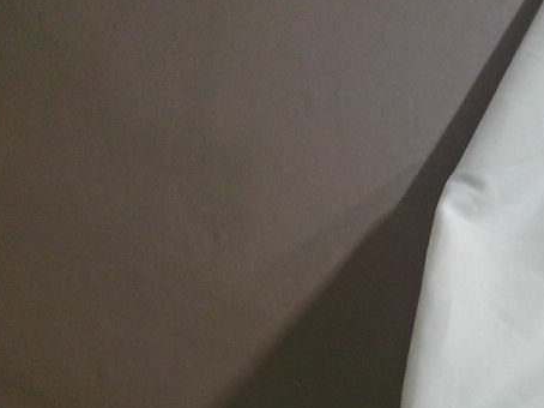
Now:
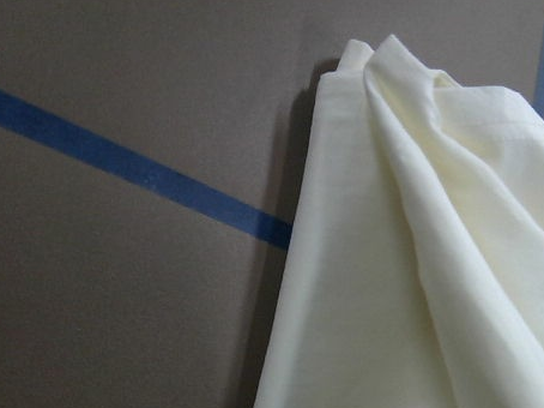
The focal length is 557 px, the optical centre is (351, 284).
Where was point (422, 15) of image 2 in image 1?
out of view
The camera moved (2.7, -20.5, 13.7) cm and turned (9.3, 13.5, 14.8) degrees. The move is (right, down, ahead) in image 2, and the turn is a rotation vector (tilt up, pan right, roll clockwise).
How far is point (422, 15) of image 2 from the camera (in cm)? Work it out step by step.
In image 1: out of view, so can't triangulate
Estimated depth ~ 24.6 cm
